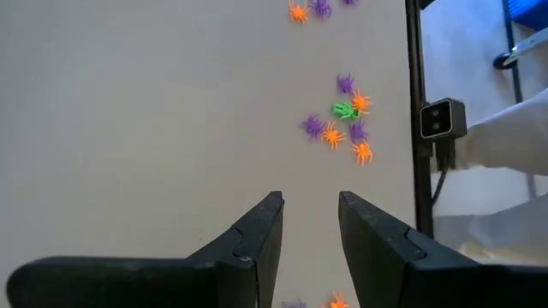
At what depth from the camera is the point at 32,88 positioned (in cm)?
24.8

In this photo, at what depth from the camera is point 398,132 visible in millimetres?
360

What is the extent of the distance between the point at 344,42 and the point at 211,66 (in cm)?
17.6

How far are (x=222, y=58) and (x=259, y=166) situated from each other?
0.125 m

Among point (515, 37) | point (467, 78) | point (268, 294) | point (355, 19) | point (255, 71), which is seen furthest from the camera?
point (515, 37)

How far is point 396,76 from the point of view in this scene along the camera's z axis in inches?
14.85

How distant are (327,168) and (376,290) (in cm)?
25.1

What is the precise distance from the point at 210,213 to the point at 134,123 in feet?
0.377

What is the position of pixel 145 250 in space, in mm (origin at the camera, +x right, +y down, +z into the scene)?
(-120, 85, 253)

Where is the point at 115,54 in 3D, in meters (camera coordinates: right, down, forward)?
(-0.161, -0.103, 0.274)

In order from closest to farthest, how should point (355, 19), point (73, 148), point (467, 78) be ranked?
point (73, 148)
point (355, 19)
point (467, 78)

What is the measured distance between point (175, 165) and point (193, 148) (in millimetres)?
25

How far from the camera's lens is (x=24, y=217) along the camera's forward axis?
23.1 cm

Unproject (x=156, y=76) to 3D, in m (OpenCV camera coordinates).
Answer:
(-0.123, -0.082, 0.281)

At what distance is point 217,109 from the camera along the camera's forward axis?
0.961 feet

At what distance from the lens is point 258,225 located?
0.075 meters

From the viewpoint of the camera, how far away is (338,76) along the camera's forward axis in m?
0.346

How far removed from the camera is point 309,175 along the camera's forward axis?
31.1 centimetres

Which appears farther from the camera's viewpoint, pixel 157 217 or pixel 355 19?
pixel 355 19

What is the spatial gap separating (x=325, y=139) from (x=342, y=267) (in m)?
0.144

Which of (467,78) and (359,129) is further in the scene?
(467,78)

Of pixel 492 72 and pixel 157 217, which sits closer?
pixel 157 217

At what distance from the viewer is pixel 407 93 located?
379 mm
